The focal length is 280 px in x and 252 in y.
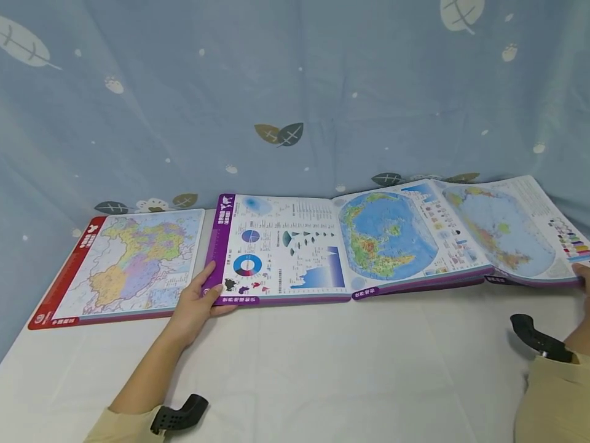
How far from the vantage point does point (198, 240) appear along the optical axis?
59.6 cm

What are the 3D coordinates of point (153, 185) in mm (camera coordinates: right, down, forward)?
(-301, -85, 613)

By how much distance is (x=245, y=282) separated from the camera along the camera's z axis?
50.1 cm

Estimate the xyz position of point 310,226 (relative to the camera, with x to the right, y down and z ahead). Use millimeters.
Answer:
(32, 12, 598)

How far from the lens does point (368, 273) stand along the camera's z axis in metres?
0.495

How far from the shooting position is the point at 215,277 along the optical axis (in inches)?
19.47

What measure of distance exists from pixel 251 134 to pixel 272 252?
24.7 cm

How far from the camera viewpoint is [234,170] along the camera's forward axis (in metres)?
0.592

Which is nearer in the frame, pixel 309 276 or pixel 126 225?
pixel 309 276

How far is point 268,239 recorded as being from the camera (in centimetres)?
57.1

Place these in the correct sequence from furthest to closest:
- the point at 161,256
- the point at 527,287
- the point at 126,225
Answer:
the point at 126,225, the point at 161,256, the point at 527,287

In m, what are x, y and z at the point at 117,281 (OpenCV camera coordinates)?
(-0.328, 0.124, 0.532)

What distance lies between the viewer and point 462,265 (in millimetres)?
449

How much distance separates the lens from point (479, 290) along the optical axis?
475 millimetres

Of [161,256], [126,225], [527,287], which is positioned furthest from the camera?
[126,225]

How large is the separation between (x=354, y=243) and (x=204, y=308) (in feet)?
0.976

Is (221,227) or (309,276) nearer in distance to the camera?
(309,276)

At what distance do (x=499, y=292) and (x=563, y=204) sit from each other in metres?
0.251

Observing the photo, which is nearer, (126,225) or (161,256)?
(161,256)

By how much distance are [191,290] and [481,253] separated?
46.6 cm

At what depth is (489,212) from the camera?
1.884ft

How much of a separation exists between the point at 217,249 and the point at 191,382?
0.234m

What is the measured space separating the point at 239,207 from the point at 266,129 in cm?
19.7
